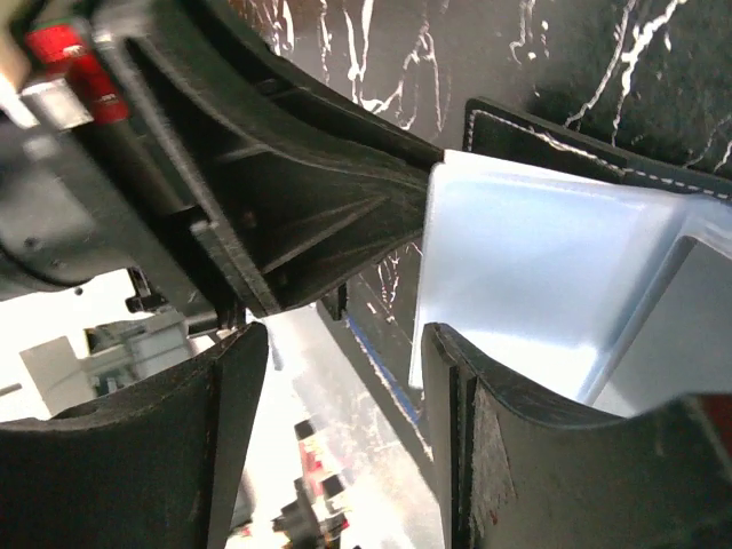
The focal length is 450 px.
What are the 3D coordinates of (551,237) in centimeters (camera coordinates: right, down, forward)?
(5.2, -1.2, 12.5)

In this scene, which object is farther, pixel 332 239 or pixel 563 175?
pixel 332 239

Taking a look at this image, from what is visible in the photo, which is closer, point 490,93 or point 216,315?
point 216,315

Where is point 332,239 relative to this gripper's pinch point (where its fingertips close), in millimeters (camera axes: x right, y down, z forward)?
(-4, -30, 7)

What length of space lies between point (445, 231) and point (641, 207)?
2.00 inches

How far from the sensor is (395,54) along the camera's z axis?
200 millimetres

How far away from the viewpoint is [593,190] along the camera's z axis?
114 mm

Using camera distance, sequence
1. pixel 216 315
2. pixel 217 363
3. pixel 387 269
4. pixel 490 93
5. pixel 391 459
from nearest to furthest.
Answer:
pixel 217 363, pixel 216 315, pixel 490 93, pixel 387 269, pixel 391 459

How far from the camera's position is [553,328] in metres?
0.142

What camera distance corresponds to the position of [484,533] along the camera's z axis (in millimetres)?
86

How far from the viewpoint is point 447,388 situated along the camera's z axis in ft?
0.375

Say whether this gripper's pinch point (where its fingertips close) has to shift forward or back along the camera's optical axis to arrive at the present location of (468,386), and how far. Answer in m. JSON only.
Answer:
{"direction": "back", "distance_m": 0.054}

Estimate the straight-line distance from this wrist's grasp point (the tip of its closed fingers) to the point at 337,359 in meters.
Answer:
0.319

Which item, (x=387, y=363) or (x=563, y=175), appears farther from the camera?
(x=387, y=363)

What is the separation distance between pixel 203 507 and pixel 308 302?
0.079 m

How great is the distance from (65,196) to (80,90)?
38mm

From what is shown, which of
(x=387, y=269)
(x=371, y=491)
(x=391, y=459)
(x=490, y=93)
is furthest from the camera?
(x=371, y=491)

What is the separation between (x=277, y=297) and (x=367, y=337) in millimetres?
221

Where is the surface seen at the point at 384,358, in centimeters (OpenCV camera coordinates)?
(1.4, 6.1, 34.5)

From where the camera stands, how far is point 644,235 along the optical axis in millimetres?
113

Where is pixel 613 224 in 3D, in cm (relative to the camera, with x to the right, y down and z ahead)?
(6.4, -1.4, 11.6)

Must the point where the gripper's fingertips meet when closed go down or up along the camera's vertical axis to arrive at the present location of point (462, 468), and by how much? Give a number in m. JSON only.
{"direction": "down", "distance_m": 0.026}

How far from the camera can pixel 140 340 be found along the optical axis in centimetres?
251.6

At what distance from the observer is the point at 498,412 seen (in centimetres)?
7.6

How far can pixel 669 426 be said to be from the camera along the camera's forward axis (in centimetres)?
3.9

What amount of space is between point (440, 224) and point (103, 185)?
0.088 metres
